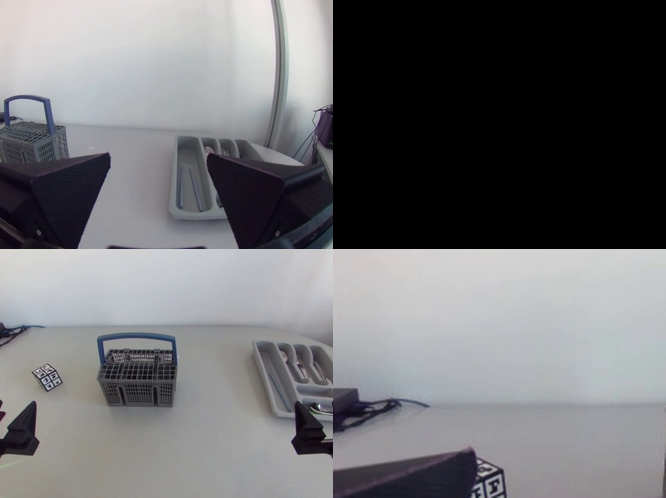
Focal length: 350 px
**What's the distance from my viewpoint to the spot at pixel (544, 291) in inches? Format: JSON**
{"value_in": 30.2}

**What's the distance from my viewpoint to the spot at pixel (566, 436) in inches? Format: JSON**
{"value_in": 24.2}

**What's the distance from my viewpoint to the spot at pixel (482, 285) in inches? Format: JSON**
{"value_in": 31.2}

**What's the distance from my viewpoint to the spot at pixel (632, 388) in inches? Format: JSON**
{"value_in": 30.3}

